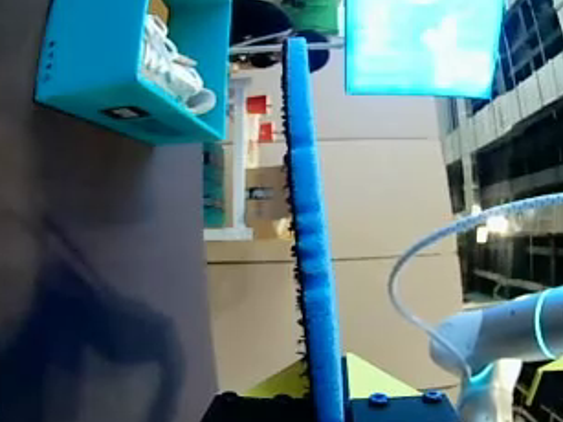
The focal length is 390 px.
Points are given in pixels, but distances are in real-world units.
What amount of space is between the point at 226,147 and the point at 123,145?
1641 millimetres

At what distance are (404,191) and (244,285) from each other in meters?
1.135

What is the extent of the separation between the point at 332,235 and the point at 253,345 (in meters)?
0.809

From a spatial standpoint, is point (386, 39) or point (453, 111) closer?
point (386, 39)

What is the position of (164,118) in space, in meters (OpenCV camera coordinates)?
(-0.160, -0.123, 0.496)

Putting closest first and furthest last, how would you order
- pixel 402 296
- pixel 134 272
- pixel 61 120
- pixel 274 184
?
pixel 61 120 → pixel 134 272 → pixel 274 184 → pixel 402 296

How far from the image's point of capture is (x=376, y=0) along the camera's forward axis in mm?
1273

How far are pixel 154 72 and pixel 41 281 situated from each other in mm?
312

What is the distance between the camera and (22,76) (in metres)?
0.333

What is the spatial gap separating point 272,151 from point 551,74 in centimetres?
521.5

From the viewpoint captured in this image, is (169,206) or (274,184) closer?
(169,206)

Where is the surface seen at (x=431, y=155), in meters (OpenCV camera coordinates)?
(0.976, -0.369, 2.384)

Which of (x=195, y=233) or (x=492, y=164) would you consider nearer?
(x=195, y=233)

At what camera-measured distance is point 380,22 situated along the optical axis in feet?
4.363

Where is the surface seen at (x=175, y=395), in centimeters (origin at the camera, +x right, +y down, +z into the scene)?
(-22.9, 37.5, 71.6)

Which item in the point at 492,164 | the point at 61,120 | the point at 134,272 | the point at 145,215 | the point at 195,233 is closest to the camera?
the point at 61,120

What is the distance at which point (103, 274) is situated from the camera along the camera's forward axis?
51.5 centimetres

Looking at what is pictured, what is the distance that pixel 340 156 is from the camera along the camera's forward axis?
2.447 meters

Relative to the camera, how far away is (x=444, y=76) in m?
1.440

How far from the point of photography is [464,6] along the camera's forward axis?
1.230 meters

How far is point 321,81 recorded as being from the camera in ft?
8.517

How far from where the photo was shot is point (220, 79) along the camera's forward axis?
27.70 inches

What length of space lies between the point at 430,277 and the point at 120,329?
195.7cm
